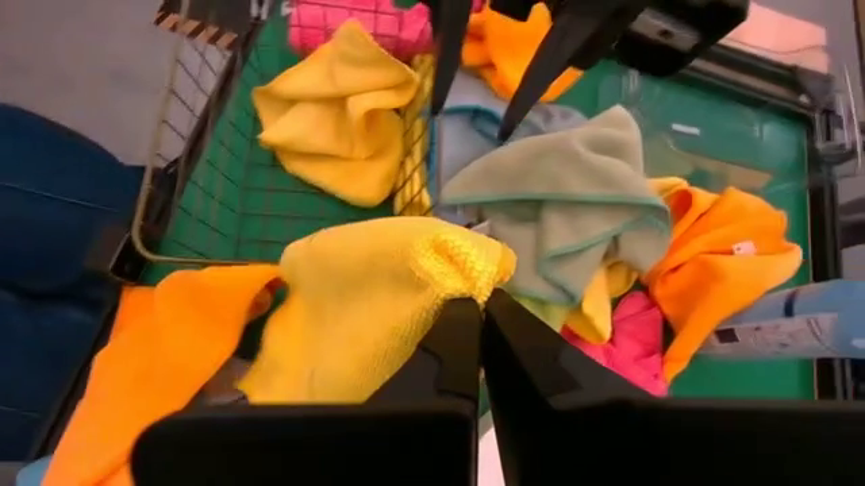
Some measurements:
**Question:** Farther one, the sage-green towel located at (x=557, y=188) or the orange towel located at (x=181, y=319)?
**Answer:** sage-green towel

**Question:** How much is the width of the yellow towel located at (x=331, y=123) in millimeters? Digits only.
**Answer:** 154

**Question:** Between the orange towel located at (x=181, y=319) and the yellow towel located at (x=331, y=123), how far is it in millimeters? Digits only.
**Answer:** 247

